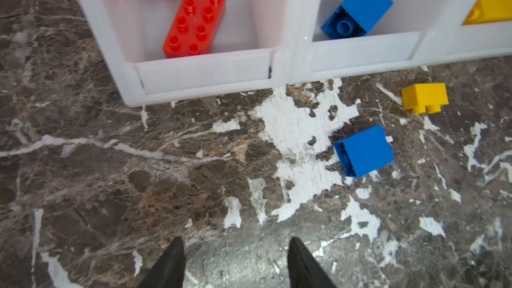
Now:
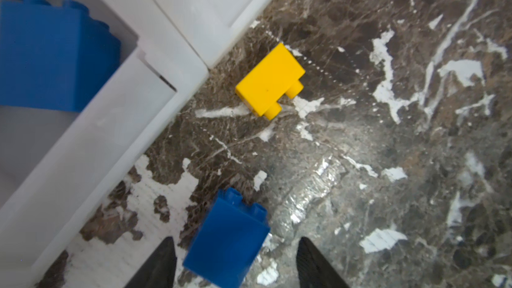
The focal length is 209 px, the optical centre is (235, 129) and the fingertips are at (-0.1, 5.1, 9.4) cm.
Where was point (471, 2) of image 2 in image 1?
out of view
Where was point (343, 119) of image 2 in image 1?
[443, 146]
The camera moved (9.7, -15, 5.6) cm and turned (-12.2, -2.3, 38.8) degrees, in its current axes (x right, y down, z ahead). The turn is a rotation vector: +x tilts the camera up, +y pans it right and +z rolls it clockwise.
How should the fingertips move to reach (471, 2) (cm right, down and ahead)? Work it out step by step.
In image 1: out of view, so can't triangulate
Estimated depth ≈ 12.3 cm
Right of the camera ≈ 14.0 cm
Down from the camera ≈ -7.0 cm
From the fingertips = (right, down, depth) − fingertips = (14.0, -7.0, 12.3) − (-0.1, 5.1, 9.4) = (14.1, -12.1, 2.9) cm
Between the fingers? no
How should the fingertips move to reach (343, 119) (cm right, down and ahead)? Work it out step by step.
In image 1: (443, 146)
Lens distortion: small
With the camera's turn undone = (443, 146) rotated by (12.2, 2.3, -38.8) degrees = (422, -50)
Disparity in y = -50 − 119 = -169 px
Pixels from centre = -50 − 129 = -179 px
Depth = (focal length × move down − pixels from centre × move ahead) ÷ disparity = (209 × (-15) − (-179) × 5.6) ÷ (-169) = (-3135 − (-1002.4)) ÷ (-169) = -2132.6 ÷ (-169) = 12.6 cm
Right of the camera = (x − centre x) × depth ÷ focal length = (343 − 235) × 12.6 ÷ 209 = 6.5 cm
Down from the camera = (y − centre y) × depth ÷ focal length = (119 − 129) × 12.6 ÷ 209 = -0.6 cm
From the fingertips = (right, down, depth) − fingertips = (6.5, -0.6, 12.6) − (-0.1, 5.1, 9.4) = (6.6, -5.7, 3.2) cm
Between the fingers? no
